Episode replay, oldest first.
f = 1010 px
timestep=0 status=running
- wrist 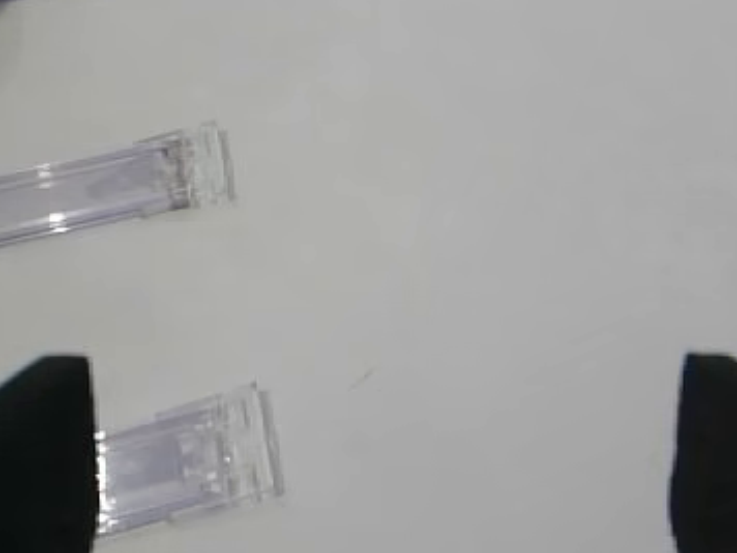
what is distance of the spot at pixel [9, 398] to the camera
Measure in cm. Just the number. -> 10.5
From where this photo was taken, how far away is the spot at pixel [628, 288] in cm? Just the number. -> 36.8
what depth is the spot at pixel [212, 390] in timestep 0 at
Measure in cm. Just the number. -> 36.0
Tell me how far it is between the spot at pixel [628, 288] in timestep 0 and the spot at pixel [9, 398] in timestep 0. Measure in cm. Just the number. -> 29.3
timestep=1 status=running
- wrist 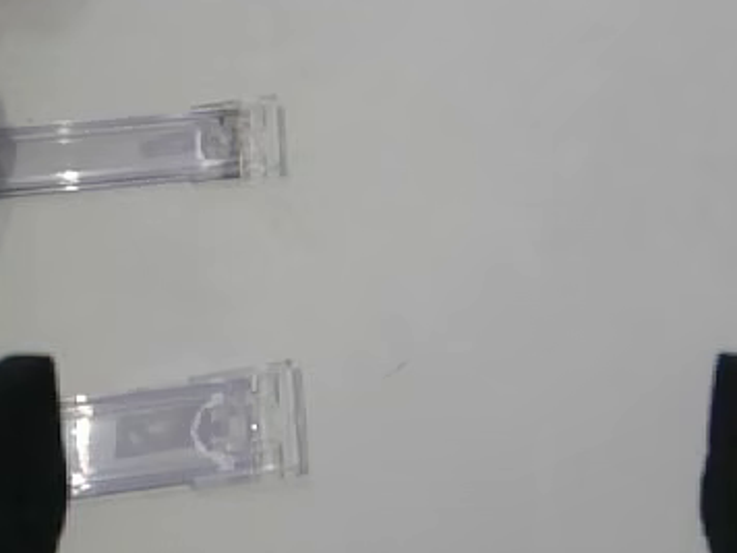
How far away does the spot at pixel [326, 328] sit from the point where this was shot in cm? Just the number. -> 36.7
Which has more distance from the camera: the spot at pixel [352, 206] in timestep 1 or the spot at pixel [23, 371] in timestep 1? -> spot at pixel [352, 206] in timestep 1
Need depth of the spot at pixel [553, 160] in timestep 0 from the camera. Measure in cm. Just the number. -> 40.3
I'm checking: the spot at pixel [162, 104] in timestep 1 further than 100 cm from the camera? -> No
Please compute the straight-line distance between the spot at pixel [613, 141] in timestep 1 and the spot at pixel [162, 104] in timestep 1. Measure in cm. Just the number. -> 19.0
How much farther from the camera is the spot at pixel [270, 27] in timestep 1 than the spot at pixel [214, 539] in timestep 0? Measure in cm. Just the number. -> 12.2
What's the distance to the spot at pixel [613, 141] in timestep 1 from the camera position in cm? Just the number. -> 41.2
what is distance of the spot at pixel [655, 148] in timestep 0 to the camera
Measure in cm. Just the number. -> 40.1
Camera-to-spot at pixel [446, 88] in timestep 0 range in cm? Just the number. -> 43.0
